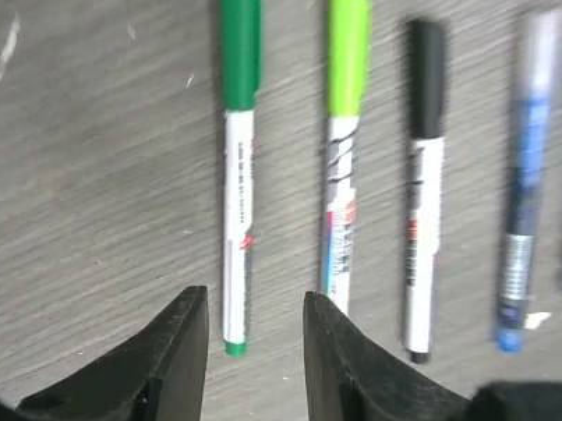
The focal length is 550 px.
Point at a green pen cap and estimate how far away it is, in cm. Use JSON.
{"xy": [349, 3], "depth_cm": 17.7}
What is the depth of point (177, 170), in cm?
20.2
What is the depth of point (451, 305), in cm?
23.8
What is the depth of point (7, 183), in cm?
19.6
